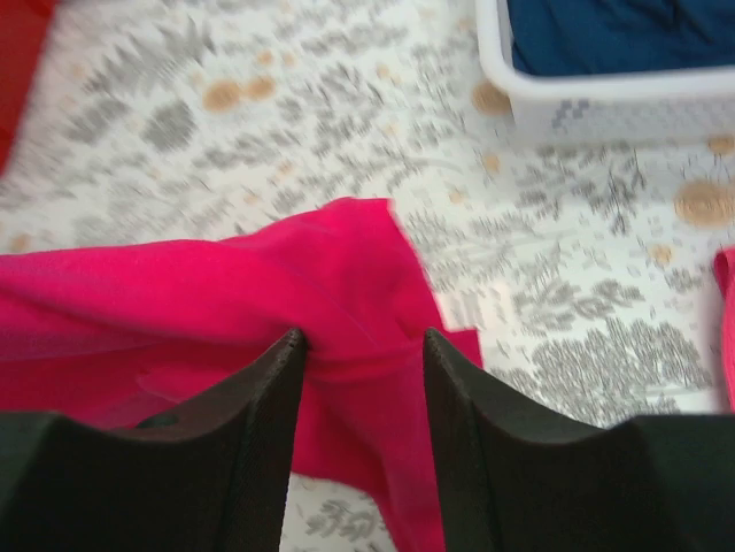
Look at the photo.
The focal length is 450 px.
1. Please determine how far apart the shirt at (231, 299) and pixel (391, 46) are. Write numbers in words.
Thirty-seven centimetres
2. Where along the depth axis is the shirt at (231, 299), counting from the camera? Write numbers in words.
Fifteen centimetres
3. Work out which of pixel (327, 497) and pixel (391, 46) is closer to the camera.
Pixel (327, 497)
